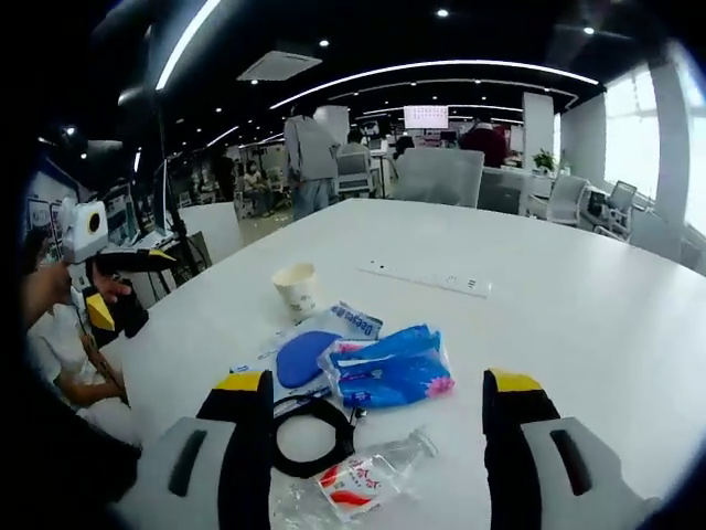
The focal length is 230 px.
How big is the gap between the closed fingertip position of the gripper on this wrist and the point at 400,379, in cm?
14.1

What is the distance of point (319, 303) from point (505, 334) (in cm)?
32.3

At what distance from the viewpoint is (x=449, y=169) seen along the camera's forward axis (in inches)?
38.58

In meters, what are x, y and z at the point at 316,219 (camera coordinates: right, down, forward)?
(-0.222, -0.208, 0.931)

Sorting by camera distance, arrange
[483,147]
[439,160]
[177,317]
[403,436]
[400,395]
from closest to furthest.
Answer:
1. [403,436]
2. [400,395]
3. [177,317]
4. [439,160]
5. [483,147]

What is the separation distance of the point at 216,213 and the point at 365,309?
2102 mm

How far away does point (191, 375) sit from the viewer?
0.27m

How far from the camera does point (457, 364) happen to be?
0.933ft

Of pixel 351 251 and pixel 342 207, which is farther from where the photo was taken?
pixel 342 207

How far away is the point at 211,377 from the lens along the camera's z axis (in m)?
0.28

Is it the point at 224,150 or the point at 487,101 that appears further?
the point at 224,150

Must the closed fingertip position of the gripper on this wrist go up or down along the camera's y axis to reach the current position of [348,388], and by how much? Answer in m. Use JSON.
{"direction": "down", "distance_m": 0.079}

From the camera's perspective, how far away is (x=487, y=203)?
118.3cm

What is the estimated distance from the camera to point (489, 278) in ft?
1.49

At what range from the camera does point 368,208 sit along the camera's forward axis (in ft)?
3.31

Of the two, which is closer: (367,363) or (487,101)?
(367,363)

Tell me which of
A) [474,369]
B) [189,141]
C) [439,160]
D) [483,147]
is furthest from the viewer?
[189,141]

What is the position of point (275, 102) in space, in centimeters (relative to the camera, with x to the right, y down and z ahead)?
(-206.8, -366.0, 382.7)

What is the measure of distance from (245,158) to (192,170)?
138.2 cm

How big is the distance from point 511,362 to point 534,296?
7.48 inches

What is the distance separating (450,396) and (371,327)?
15.5cm

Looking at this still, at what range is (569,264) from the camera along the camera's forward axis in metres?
0.47

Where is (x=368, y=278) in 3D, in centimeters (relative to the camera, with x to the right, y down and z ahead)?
(-0.2, 1.9, 49.6)

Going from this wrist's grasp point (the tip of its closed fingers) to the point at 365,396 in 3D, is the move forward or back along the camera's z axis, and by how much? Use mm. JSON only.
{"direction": "forward", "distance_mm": 106}

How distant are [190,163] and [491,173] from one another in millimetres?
5871

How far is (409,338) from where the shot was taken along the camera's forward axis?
0.901ft

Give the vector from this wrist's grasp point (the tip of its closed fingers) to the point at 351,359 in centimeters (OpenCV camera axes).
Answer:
(-3.3, 4.9, 12.9)
